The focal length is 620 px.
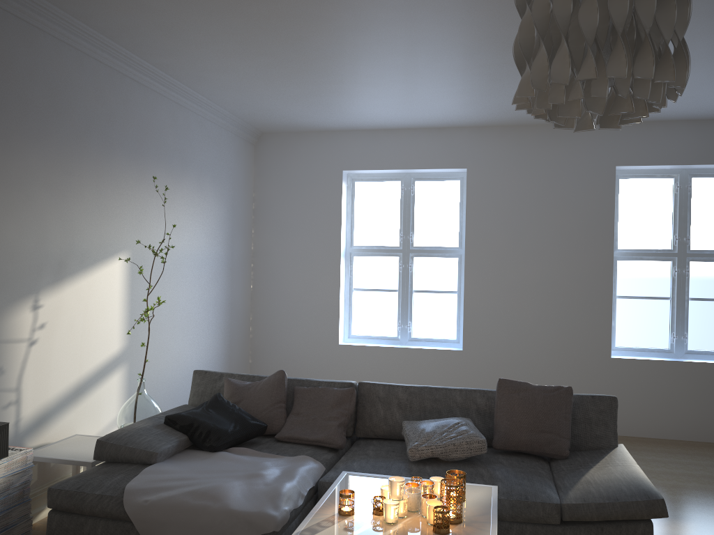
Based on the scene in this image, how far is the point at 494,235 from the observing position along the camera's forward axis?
575 cm

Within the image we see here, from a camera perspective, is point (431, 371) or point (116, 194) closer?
point (116, 194)

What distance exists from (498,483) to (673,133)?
400 centimetres

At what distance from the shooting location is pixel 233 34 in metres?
3.65

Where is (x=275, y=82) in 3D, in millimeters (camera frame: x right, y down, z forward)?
(-599, -1438, 4561)

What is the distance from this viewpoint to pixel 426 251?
6093 millimetres

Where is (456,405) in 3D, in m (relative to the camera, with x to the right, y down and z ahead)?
(0.57, 0.74, 3.56)

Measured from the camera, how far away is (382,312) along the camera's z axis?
246 inches

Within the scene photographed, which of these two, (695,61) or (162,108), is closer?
(695,61)

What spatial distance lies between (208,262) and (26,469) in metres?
2.61

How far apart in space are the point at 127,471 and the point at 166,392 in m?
1.89

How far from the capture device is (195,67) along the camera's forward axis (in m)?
4.27

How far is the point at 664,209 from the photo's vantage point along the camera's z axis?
18.5 ft

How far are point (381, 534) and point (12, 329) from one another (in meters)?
2.25

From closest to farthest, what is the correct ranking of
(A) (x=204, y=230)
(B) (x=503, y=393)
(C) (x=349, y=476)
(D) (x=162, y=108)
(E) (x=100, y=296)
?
1. (C) (x=349, y=476)
2. (B) (x=503, y=393)
3. (E) (x=100, y=296)
4. (D) (x=162, y=108)
5. (A) (x=204, y=230)

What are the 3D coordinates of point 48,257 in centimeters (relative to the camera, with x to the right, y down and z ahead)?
(-172, -11, 345)

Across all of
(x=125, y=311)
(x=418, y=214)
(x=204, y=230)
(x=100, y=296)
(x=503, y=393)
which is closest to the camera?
(x=503, y=393)

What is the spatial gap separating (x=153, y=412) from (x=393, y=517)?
2.11 meters

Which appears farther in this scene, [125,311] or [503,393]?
[125,311]

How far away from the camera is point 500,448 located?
3.30 metres

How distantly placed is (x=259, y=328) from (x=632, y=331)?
3.58 meters

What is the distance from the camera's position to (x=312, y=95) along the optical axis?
486 cm

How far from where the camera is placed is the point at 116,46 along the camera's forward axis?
152 inches
